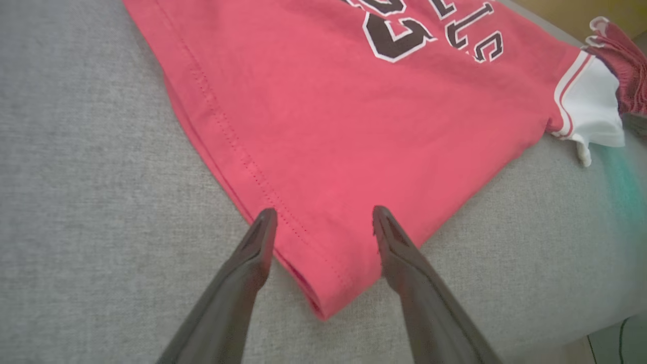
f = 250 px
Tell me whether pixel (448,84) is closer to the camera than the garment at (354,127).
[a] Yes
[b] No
b
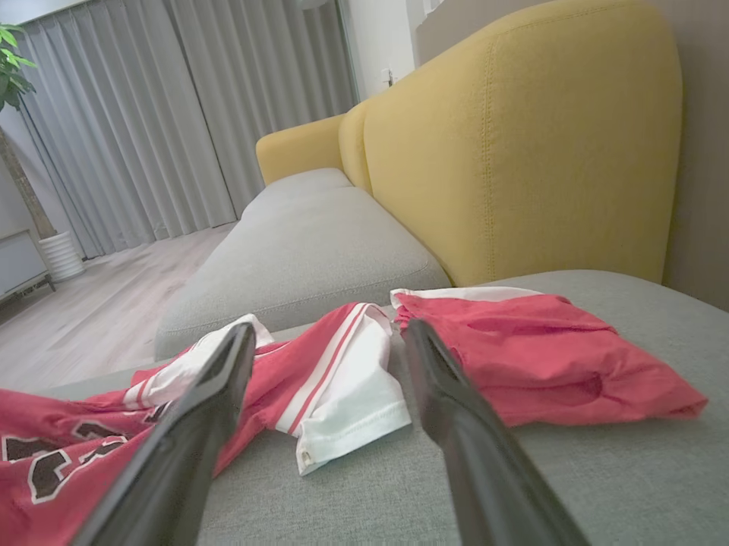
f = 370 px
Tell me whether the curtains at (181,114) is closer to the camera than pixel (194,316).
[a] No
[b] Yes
a
